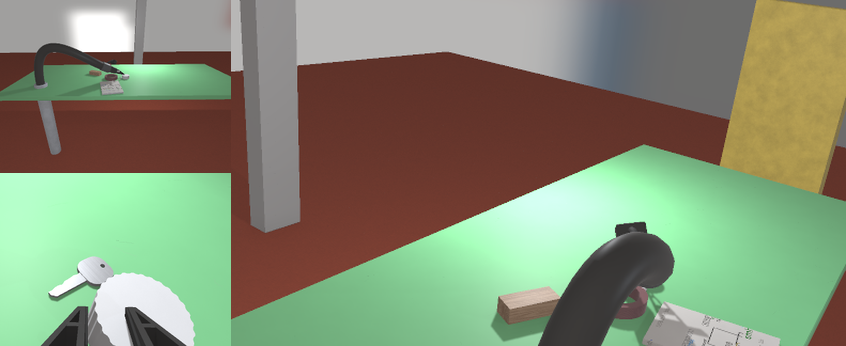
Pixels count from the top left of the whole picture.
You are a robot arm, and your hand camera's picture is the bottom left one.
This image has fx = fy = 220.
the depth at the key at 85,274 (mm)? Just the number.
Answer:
164
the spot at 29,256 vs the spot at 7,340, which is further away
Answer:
spot at 29,256
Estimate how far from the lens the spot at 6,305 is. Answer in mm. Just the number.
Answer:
131
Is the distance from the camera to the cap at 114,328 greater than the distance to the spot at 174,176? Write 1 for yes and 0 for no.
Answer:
0
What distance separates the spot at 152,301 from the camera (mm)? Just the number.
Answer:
137
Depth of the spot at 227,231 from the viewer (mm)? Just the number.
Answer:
291
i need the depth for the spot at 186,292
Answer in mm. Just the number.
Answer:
189
